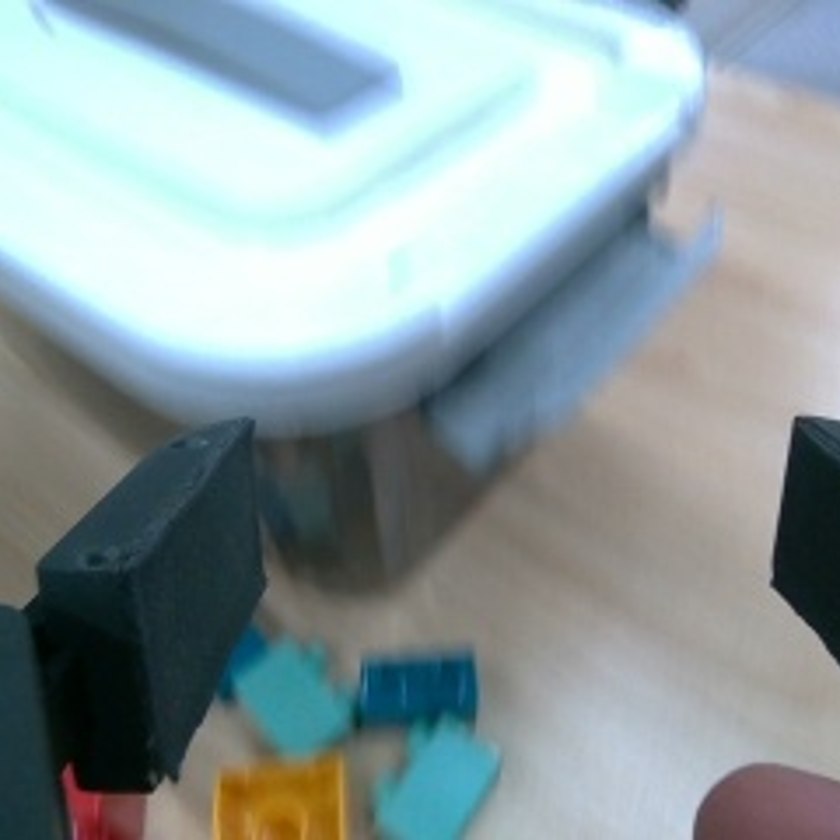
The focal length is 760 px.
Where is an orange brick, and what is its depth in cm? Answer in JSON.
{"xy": [281, 806], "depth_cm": 18.3}
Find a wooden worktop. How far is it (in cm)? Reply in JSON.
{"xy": [799, 351], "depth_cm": 31.1}
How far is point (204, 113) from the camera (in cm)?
18.6
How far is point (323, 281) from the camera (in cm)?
14.5
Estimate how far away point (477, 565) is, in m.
0.248
